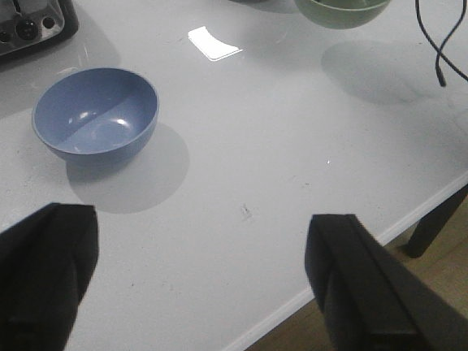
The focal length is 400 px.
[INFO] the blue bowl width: 5 in
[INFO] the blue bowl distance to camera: 19 in
